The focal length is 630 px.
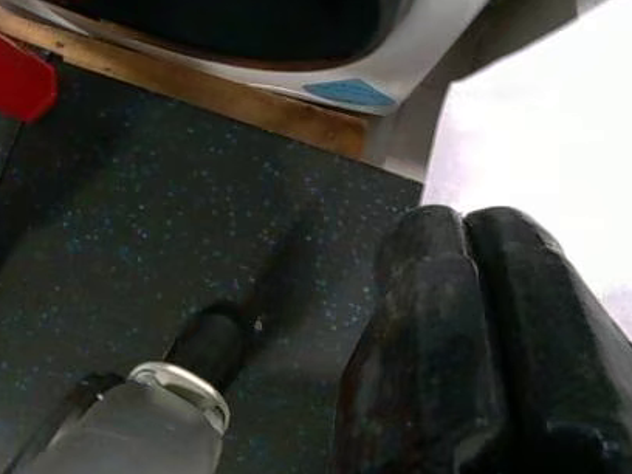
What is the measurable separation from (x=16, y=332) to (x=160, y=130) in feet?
0.814

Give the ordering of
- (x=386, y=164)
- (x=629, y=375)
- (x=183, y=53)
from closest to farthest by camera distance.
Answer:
(x=629, y=375) → (x=183, y=53) → (x=386, y=164)

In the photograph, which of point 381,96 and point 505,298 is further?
point 381,96

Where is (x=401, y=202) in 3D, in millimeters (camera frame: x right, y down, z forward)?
(95, -38, 676)

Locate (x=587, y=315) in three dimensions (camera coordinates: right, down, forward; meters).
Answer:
(0.028, 0.008, 0.063)

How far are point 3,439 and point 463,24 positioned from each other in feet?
1.923

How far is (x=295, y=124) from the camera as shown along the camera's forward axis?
2.410 ft

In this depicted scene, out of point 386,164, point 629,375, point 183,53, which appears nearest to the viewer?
point 629,375

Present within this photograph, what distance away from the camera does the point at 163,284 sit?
2.170 ft

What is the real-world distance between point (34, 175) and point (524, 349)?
0.679 metres

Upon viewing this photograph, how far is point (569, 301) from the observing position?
0.064 m

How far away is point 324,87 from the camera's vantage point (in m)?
0.648

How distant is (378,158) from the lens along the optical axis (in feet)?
2.486

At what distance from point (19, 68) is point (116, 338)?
28.1 centimetres

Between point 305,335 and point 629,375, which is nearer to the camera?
point 629,375

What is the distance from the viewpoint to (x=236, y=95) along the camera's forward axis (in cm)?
73.0

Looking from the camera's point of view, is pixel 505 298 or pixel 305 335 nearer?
pixel 505 298

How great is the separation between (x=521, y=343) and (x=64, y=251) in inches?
25.92

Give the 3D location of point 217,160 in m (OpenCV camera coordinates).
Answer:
(-0.103, -0.082, 0.669)

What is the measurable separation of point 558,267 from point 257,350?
2.011 feet

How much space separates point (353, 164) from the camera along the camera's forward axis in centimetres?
67.4

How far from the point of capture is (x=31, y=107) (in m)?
0.646

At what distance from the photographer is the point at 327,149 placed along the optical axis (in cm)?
74.0
